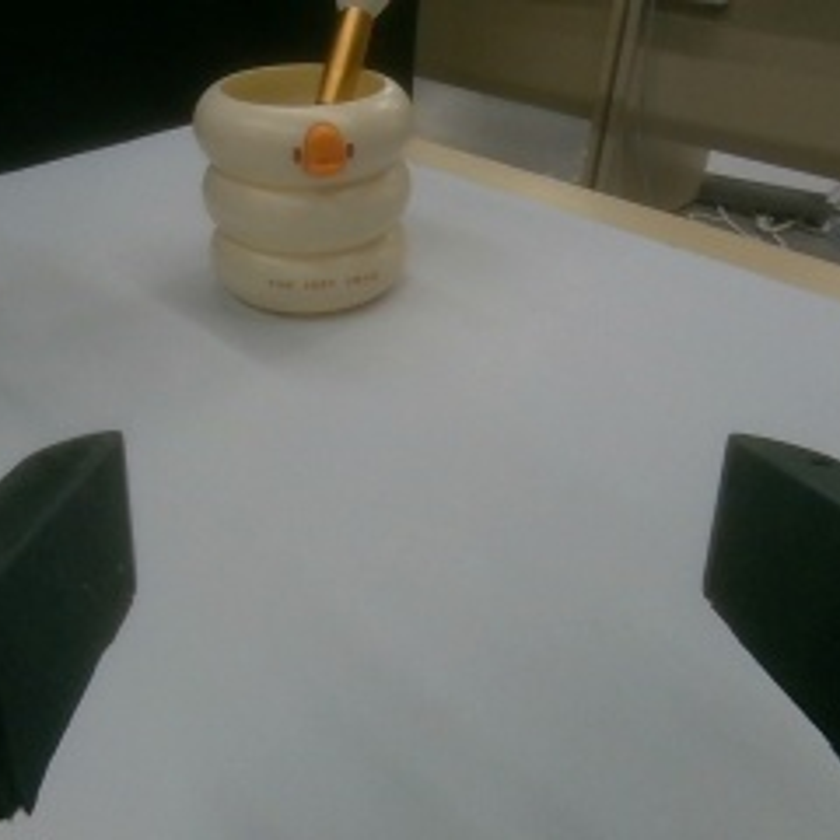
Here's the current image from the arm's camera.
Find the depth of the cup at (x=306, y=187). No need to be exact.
34 cm

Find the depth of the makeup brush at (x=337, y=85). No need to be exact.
36 cm

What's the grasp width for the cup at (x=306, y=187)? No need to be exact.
10 cm

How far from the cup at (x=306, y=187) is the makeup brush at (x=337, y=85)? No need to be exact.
7 cm

